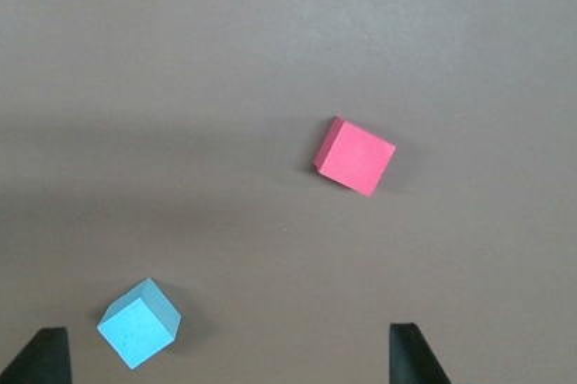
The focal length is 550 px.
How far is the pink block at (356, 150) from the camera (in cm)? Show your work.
Physical size ≈ 5.8 cm
Endpoints: (339, 183), (366, 132)
Size in the image = sqrt((366 - 339)^2 + (183 - 132)^2) = 58 px
Distance from the camera = focal length * physical size / size in the image = 550 * 5.8 / 58 = 55.0 cm
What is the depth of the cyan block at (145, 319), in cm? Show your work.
Physical size ≈ 7.4 cm
Endpoints: (113, 346), (168, 301)
Size in the image = sqrt((168 - 113)^2 + (346 - 301)^2) = 71 px
Distance from the camera = focal length * physical size / size in the image = 550 * 7.4 / 71 = 57.3 cm
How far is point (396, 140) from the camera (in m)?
0.609
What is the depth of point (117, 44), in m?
0.593
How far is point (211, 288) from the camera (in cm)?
63.1
